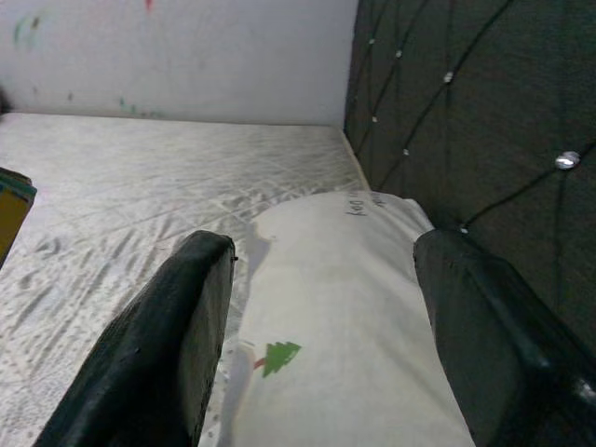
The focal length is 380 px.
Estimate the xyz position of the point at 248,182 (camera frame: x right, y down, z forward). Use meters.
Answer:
(-0.138, -0.100, 1.016)

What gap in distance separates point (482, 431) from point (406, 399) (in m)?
0.296

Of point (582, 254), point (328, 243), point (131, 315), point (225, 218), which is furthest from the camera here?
point (225, 218)

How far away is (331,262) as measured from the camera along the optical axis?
0.488 m

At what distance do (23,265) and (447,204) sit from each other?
750mm

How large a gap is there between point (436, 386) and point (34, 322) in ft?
1.912

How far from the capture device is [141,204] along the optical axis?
0.894 meters

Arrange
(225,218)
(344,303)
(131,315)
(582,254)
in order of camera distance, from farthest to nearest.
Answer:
(225,218) > (344,303) > (582,254) > (131,315)

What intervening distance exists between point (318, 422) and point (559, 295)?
0.838 ft

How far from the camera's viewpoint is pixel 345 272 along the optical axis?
0.466m

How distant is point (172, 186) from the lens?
0.978 metres

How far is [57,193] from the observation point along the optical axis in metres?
0.920

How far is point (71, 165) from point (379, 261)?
95.6 cm

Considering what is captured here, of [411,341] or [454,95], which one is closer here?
[411,341]

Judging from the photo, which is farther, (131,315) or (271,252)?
(271,252)

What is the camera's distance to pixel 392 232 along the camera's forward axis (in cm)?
53.9

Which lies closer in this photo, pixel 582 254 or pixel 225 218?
pixel 582 254

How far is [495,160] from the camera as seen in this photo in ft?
1.543

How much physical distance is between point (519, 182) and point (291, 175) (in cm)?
70.2

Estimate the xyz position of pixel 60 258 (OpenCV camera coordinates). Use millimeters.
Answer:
(-454, 72, 716)

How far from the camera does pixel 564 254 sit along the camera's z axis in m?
0.358

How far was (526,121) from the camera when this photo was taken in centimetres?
41.8

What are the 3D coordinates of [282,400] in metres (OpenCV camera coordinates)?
(-0.016, 0.172, 0.362)
